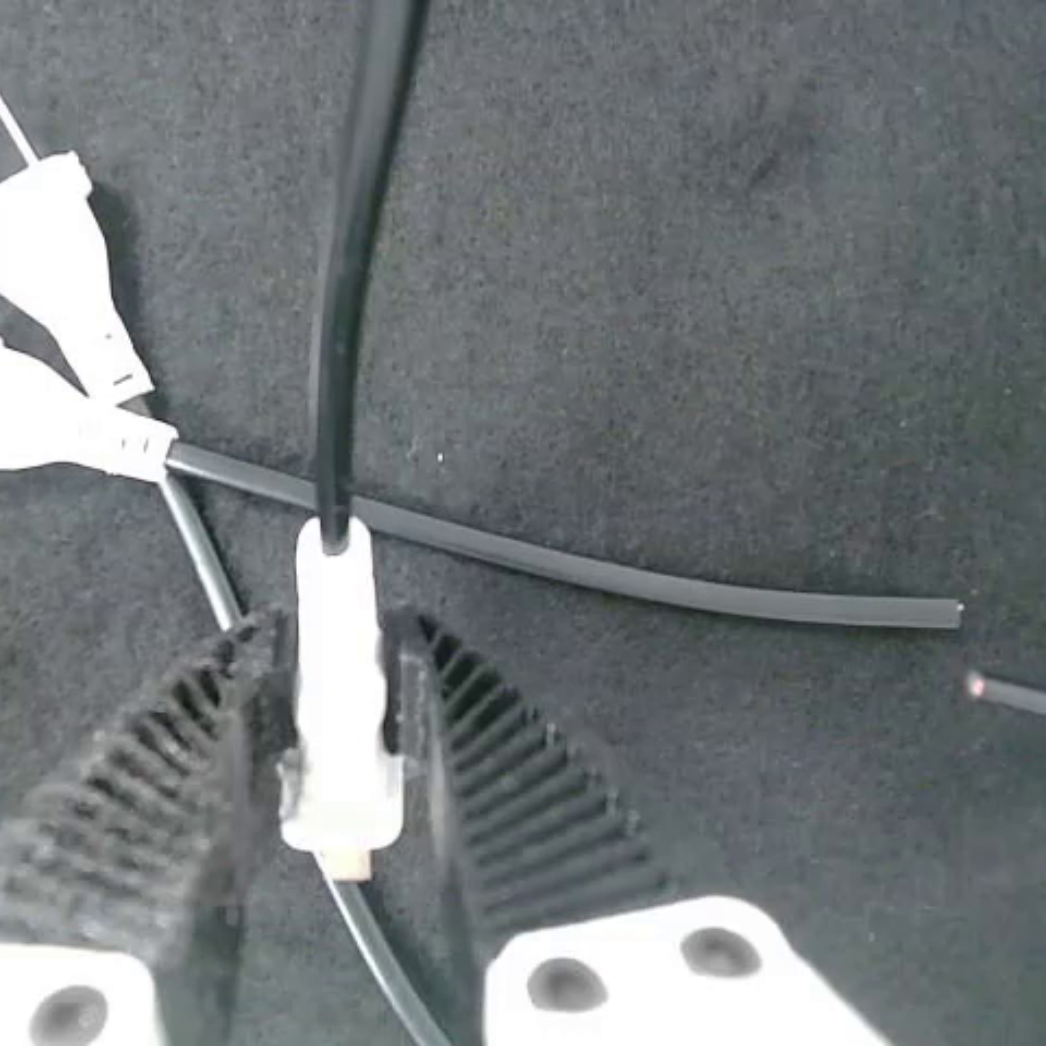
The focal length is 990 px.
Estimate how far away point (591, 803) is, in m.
0.093
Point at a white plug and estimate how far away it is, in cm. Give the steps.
Pixel: (343, 722)
Opposite edges: (343, 552), (343, 879)
Span in pixels = 879 - 552 = 327 px
Physical span: about 4.1 cm
Depth = focal length * physical span / span in pixels = 990 * 4.1 / 327 = 12.4 cm
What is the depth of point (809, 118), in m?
0.165
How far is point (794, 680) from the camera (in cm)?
16.5
